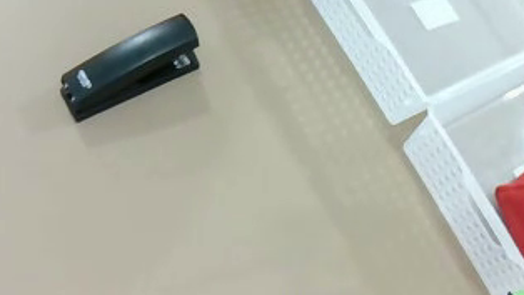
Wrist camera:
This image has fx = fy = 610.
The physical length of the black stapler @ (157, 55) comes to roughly 0.116m.
